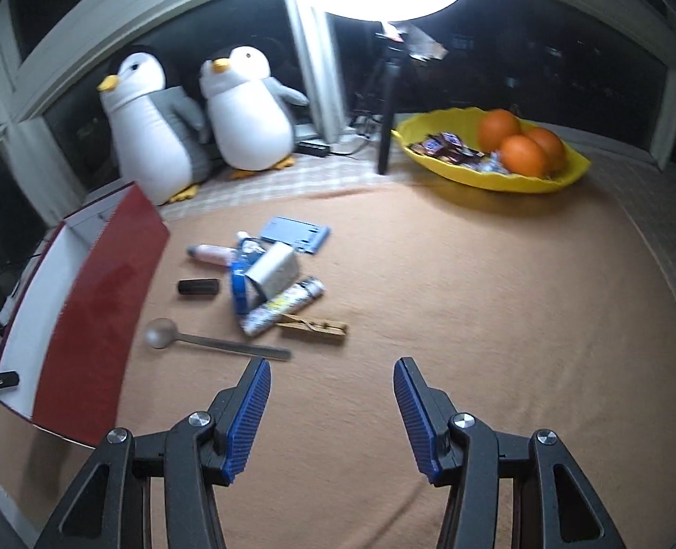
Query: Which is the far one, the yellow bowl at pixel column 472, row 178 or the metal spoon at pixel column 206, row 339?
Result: The yellow bowl
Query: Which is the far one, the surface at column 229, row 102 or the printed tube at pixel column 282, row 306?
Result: The surface at column 229, row 102
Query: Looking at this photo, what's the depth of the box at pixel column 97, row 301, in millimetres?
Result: ~221 millimetres
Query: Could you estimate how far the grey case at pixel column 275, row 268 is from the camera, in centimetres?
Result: ~26.1 centimetres
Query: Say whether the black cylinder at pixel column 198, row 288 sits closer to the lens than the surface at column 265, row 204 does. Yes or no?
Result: Yes
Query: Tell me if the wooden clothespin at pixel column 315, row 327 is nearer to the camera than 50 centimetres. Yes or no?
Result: Yes
